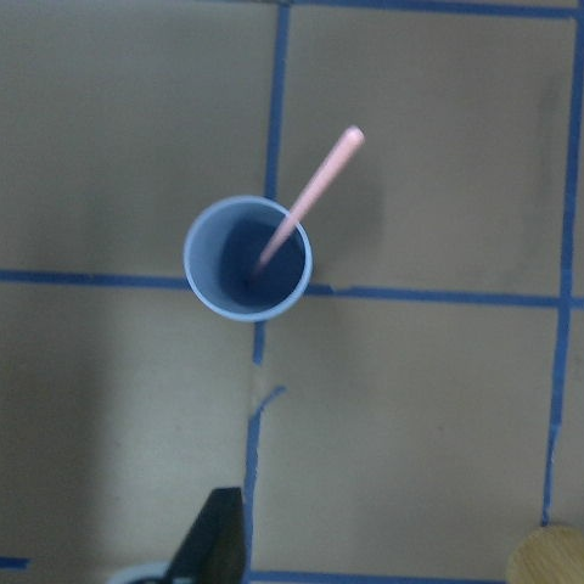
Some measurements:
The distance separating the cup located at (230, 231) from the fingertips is 29.8 cm.
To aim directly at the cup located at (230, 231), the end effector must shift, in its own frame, up.
